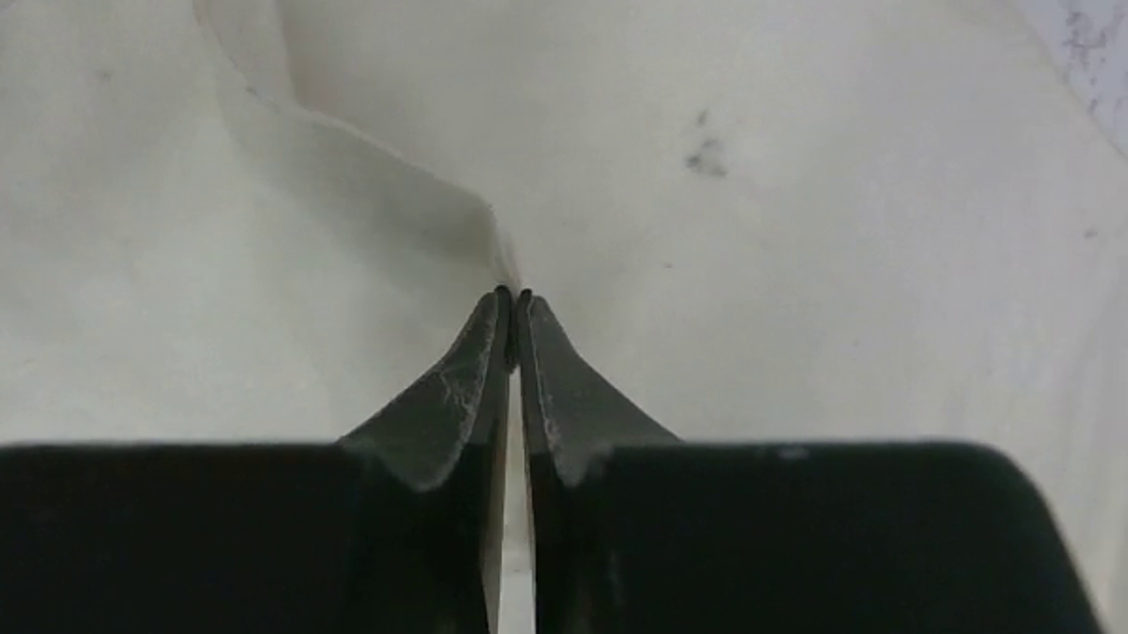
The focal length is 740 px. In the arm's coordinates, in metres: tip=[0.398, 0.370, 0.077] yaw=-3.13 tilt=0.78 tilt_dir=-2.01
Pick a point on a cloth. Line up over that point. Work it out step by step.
Cloth: at (798, 180)
Spot straight below the gripper: (441, 260)
Gap right in the picture ≈ 0.125 m
Gap up in the picture ≈ 0.013 m
Picture right, in the arm's axes = (cos(yaw), sin(yaw)) = (cos(-3.13), sin(-3.13)) = (-1.000, -0.012)
Picture up, in the arm's axes = (-sin(yaw), cos(yaw)) = (0.012, -1.000)
Move = gap right · picture right + gap up · picture up = 0.125 · (-1.000, -0.012) + 0.013 · (0.012, -1.000) = (-0.125, -0.014) m
Target = tip + move = (0.398, 0.370) + (-0.125, -0.014) = (0.273, 0.356) m
Distance to move = √((-0.125)² + (-0.014)²) = 0.126 m
Lined up already (within 0.02 m)? 0.126 ≥ 0.02, so no
